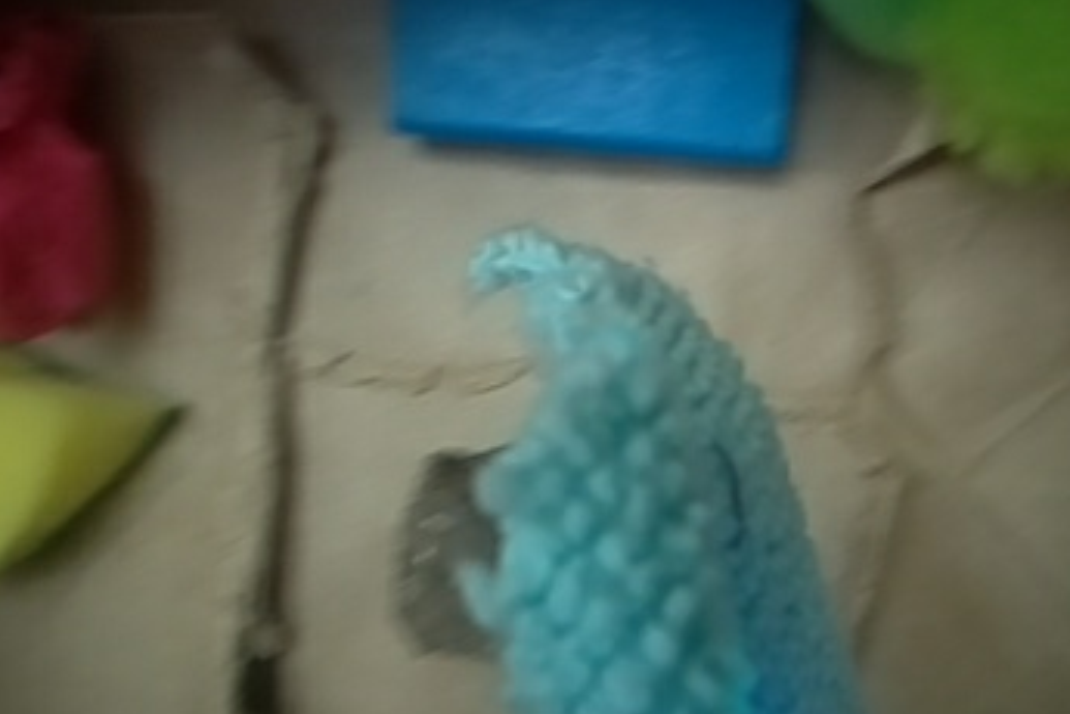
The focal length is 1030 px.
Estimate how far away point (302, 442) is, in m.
0.18
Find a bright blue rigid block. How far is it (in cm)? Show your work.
Position in the image: (559, 48)
Endpoints: (392, 35), (791, 66)
Size in the image = sqrt((791 - 392)^2 + (66 - 35)^2) = 400 px
True size ≈ 6.1 cm
Distance from the camera = focal length * true size / size in the image = 1030 * 6.1 / 400 = 15.7 cm
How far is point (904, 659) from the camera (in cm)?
17.9
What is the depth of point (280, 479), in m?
0.18
